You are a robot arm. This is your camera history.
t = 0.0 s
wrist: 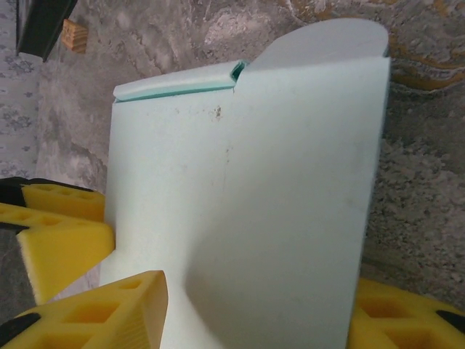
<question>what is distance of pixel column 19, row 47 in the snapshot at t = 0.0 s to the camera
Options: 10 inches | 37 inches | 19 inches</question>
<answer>19 inches</answer>
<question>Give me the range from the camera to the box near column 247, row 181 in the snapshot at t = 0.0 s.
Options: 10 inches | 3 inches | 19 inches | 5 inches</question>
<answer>3 inches</answer>
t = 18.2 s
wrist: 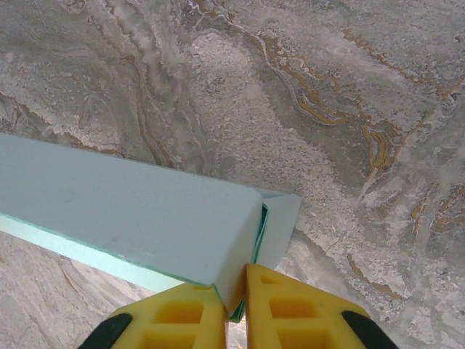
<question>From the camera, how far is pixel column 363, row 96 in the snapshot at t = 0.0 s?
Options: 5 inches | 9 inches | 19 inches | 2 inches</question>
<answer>2 inches</answer>
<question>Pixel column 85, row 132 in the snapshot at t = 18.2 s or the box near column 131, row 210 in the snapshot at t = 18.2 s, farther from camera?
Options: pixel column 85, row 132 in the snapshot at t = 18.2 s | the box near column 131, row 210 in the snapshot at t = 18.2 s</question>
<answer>pixel column 85, row 132 in the snapshot at t = 18.2 s</answer>
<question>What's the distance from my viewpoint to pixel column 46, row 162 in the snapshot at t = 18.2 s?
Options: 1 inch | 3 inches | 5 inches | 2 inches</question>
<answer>5 inches</answer>
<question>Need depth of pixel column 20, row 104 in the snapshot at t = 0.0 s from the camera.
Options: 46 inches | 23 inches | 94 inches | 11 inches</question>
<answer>23 inches</answer>
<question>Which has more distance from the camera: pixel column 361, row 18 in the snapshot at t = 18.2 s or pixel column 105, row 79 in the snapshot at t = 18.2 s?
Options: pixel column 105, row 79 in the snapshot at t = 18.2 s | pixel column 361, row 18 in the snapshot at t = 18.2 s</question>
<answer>pixel column 105, row 79 in the snapshot at t = 18.2 s</answer>
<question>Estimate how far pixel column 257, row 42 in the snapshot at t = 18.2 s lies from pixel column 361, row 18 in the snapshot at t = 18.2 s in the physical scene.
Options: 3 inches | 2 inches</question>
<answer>3 inches</answer>
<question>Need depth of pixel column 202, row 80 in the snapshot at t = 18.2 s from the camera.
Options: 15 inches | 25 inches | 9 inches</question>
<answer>9 inches</answer>
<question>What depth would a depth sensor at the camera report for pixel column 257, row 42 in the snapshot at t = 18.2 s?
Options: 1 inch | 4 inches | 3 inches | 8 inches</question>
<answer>8 inches</answer>
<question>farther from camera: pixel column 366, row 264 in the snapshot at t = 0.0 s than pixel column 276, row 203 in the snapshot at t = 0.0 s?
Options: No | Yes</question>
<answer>Yes</answer>
